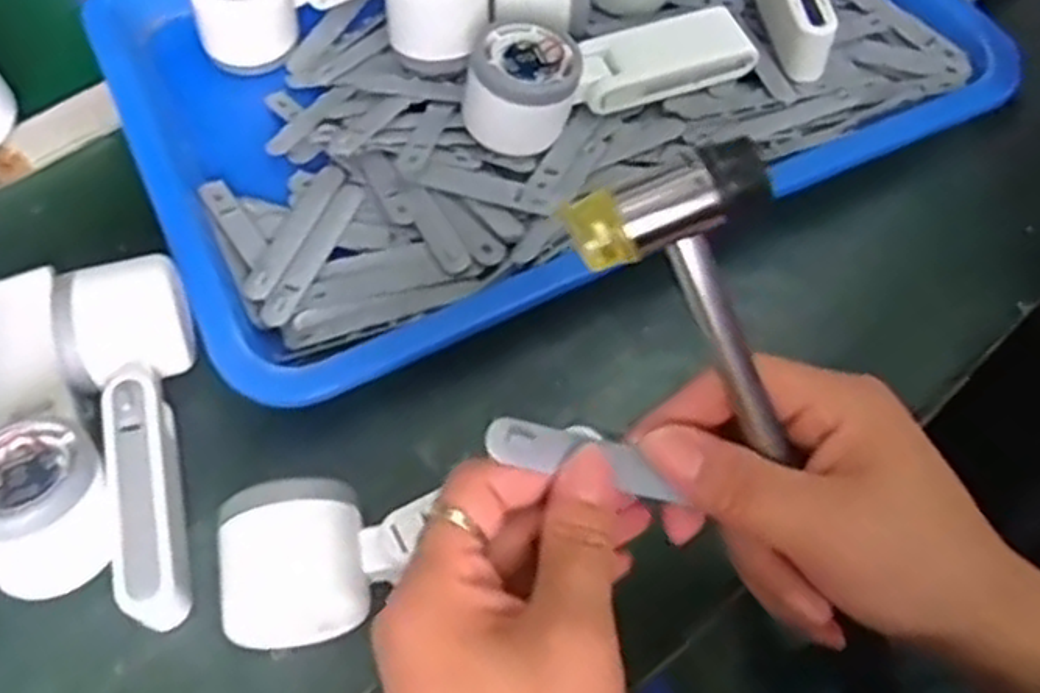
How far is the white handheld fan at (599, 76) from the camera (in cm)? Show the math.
Edge pixels: (461, 115), (732, 14)
Physical size: about 15.8 cm
Apparent size = sqrt((732 - 461)^2 + (115 - 14)^2) = 289 px
Focal length: about 960 px
Distance = focal length * physical size / apparent size = 960 * 15.8 / 289 = 52.5 cm
